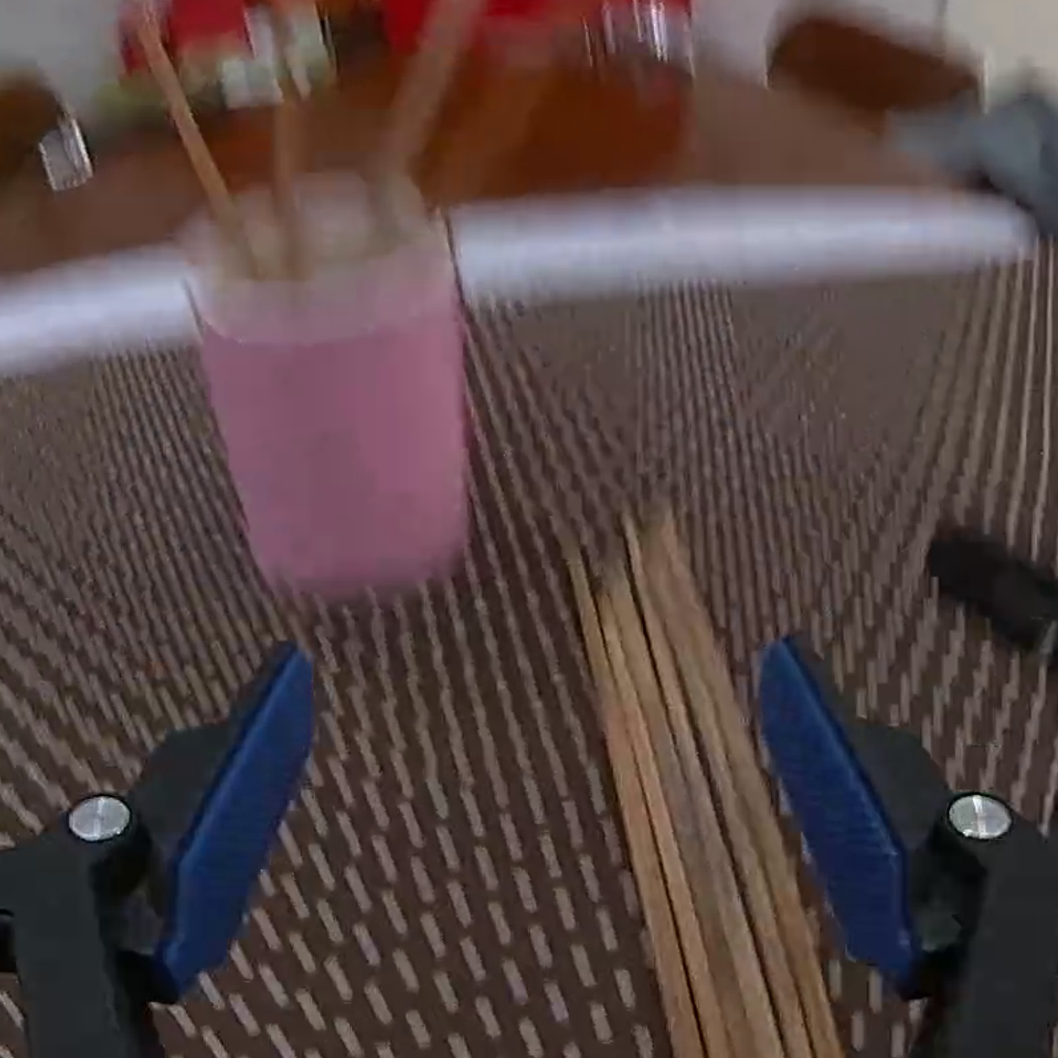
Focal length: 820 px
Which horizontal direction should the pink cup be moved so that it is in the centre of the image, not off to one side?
right
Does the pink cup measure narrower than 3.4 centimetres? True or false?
false
